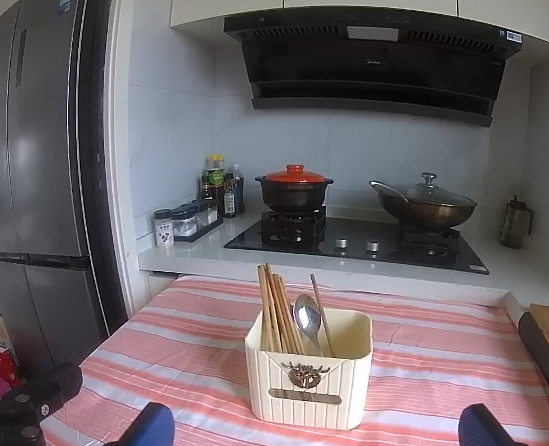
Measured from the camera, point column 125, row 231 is 934 millimeters away.
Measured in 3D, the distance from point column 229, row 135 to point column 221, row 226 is 429 millimeters.
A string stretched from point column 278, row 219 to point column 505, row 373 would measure 808 millimeters.
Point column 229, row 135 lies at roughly 1444 millimeters from the camera.
